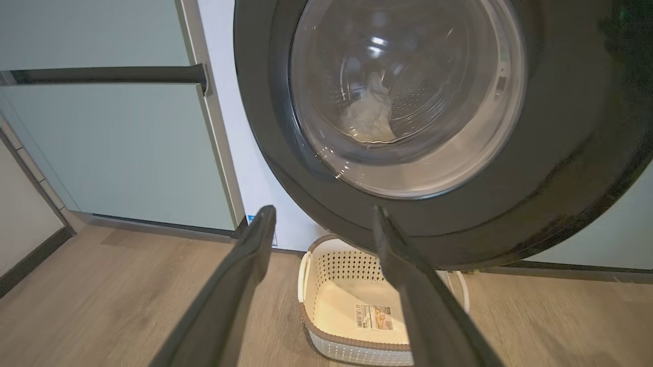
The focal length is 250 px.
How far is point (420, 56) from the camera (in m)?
0.393
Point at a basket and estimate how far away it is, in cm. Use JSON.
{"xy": [346, 255], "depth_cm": 60.7}
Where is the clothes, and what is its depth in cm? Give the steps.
Pixel: (369, 117)
Endpoints: (343, 110), (391, 105)
Apparent size = √((391 - 343)² + (110 - 105)²) = 48 px
Actual size ≈ 8.9 cm
Depth = focal length · actual size / apparent size = 250 · 8.9 / 48 = 46.4 cm
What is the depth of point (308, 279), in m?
0.530
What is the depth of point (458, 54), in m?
0.372
